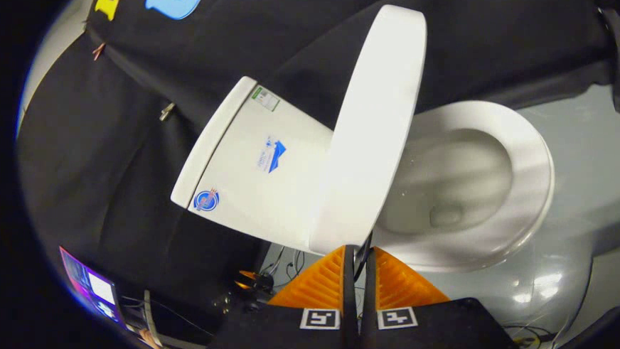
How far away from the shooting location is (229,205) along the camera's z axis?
45.6cm

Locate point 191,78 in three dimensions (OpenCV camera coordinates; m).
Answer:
(-0.598, -0.492, 0.927)

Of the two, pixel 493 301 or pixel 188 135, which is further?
pixel 188 135

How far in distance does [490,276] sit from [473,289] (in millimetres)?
58

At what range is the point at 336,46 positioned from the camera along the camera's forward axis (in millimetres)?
581

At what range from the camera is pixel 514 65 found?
1.265 ft

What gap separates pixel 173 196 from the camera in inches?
15.60

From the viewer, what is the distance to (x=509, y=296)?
30.7 centimetres

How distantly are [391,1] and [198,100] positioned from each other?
100.0 cm

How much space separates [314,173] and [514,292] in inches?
23.49

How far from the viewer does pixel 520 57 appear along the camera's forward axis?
0.353m

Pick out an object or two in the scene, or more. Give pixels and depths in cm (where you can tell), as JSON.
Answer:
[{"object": "tank", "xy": [254, 168], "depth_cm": 49.0}, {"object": "open bowl", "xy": [460, 179]}, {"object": "seat", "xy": [524, 172]}, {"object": "white toilet lid", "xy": [373, 122]}]

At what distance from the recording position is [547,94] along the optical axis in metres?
0.372

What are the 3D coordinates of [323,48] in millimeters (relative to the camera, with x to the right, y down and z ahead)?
(24, -429, 604)

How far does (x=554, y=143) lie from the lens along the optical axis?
34.5 centimetres

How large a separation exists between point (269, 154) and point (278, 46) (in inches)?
17.13

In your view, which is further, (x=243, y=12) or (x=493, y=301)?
(x=243, y=12)

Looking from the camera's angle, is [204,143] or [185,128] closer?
[204,143]
